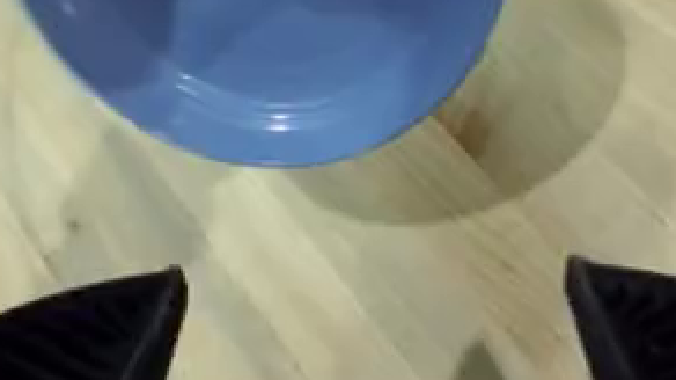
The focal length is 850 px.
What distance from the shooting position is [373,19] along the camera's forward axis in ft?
0.992

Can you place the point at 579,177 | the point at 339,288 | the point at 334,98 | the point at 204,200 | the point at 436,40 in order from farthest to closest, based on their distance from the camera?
the point at 204,200 → the point at 339,288 → the point at 579,177 → the point at 334,98 → the point at 436,40

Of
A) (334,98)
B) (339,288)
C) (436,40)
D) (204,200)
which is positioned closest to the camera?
(436,40)

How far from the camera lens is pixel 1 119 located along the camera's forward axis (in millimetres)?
569

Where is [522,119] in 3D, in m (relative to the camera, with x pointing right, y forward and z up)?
(0.092, 0.422, 0.035)

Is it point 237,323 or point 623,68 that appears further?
point 237,323

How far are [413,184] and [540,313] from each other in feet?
0.306

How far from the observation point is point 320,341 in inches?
17.25

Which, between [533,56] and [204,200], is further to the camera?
[204,200]

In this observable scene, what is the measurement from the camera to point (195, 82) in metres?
0.331

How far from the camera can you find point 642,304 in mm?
163

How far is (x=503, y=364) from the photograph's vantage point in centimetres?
39.7

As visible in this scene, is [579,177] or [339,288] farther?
[339,288]

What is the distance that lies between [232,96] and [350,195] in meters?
0.135

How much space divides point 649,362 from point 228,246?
0.346 metres

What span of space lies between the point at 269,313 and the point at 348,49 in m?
0.190

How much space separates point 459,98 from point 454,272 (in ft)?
0.298

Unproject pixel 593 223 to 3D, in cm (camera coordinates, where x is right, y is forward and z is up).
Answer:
(12.1, 39.5, -1.6)

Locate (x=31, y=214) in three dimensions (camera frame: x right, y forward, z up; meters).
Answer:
(-0.193, 0.539, -0.015)

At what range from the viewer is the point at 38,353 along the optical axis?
160 millimetres

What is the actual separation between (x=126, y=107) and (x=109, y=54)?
0.021 metres

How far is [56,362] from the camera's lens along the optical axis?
0.157 meters

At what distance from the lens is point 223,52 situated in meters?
0.324
